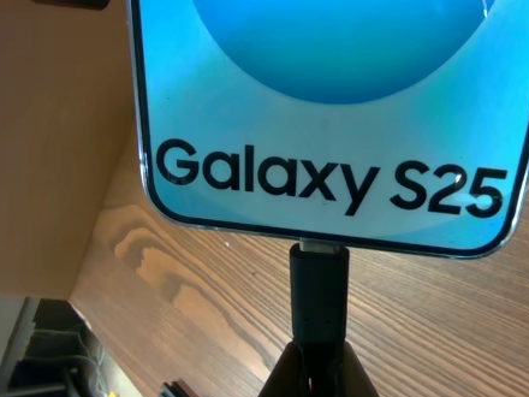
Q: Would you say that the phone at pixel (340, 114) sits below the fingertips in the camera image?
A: No.
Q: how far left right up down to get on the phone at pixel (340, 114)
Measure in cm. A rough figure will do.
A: 0 cm to the right / 6 cm up.
